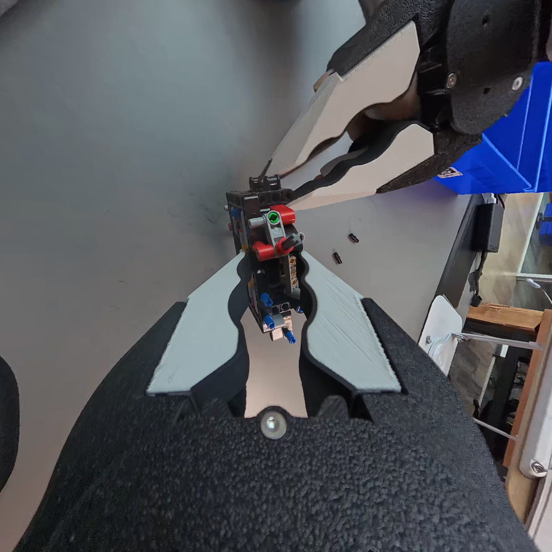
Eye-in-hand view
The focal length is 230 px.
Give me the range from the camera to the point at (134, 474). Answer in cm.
Roughly 4.4cm.
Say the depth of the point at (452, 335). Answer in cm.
48.5cm from the camera.
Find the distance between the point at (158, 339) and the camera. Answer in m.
About 0.077m.
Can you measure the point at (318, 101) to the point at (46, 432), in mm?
About 267mm apart.
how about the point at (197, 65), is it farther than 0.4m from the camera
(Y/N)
N
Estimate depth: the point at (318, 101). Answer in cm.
Depth: 11.9cm.
